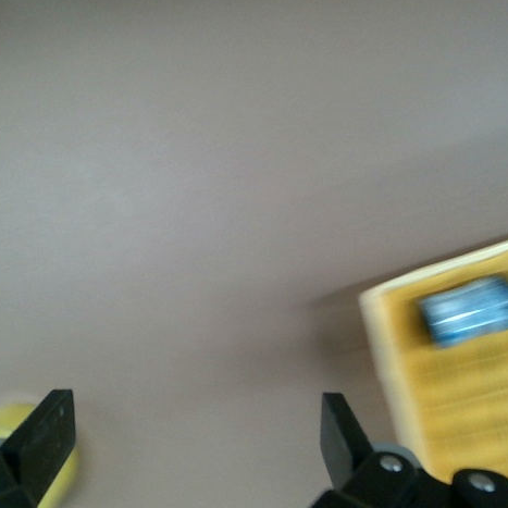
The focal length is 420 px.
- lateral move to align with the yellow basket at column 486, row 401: 25.8 centimetres right
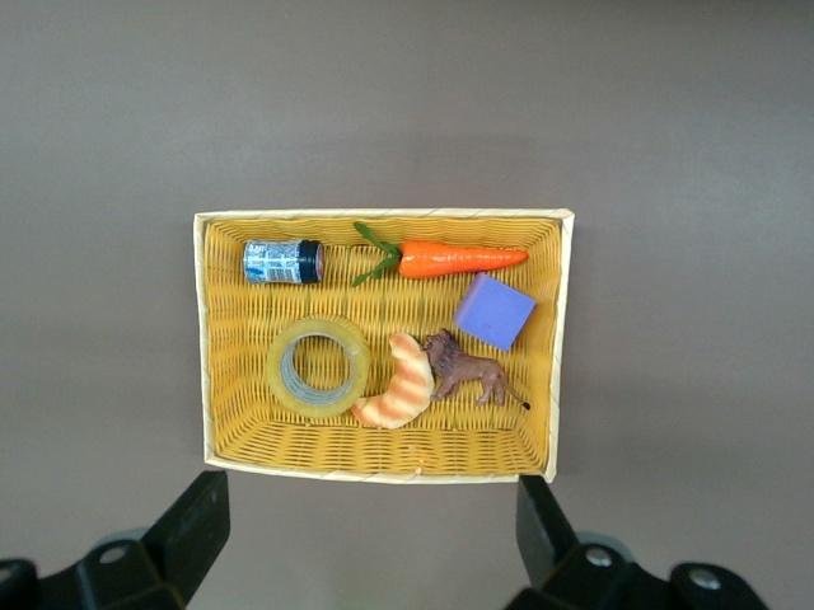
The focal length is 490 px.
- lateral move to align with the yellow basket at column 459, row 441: 7.2 centimetres right
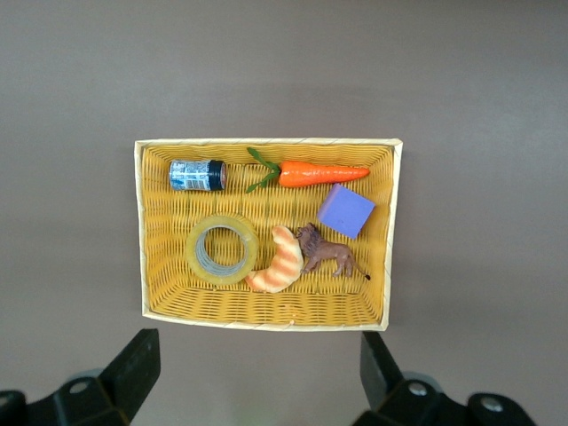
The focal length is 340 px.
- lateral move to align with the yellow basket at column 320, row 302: 7.2 centimetres right
